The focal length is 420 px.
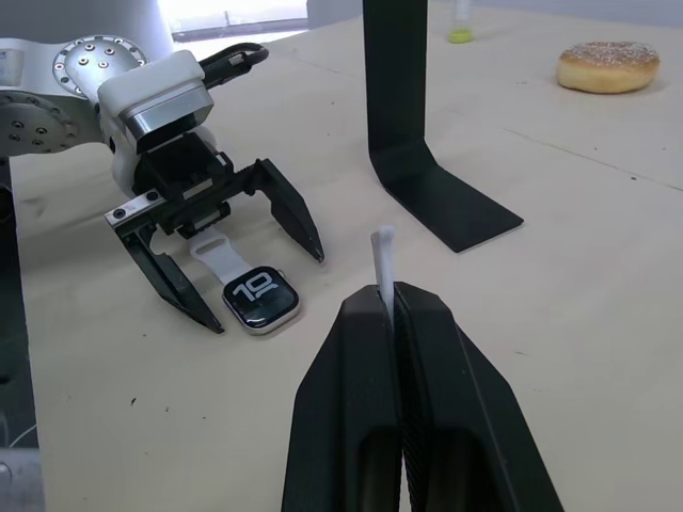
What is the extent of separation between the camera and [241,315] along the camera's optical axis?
0.737 feet

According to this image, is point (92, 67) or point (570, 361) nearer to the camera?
point (570, 361)

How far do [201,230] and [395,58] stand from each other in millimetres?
179

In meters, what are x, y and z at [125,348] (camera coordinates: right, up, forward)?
(-0.113, -0.050, 0.220)

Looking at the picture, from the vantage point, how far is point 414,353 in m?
0.07

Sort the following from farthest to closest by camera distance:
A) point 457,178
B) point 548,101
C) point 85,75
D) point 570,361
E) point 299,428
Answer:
point 548,101 > point 457,178 > point 85,75 > point 570,361 > point 299,428

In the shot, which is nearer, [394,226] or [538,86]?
[394,226]

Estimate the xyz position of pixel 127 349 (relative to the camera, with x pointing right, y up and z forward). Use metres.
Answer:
(-0.112, -0.050, 0.220)

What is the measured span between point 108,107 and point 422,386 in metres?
0.21

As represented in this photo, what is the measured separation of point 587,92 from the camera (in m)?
0.43

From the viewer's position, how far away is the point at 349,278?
0.803 feet

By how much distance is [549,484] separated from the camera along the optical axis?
0.05 m

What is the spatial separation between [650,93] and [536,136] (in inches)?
6.24

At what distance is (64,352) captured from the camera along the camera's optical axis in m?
0.22

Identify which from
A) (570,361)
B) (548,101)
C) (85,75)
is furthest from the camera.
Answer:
(548,101)

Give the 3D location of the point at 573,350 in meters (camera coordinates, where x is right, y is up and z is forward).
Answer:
(0.109, -0.044, 0.191)

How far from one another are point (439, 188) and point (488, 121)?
0.14 meters

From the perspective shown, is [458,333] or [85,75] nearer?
[458,333]

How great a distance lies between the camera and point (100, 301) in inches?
9.85

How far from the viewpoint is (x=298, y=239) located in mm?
266

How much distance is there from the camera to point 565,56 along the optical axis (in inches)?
17.43

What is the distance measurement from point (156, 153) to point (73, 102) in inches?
2.92

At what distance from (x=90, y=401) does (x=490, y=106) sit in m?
0.42
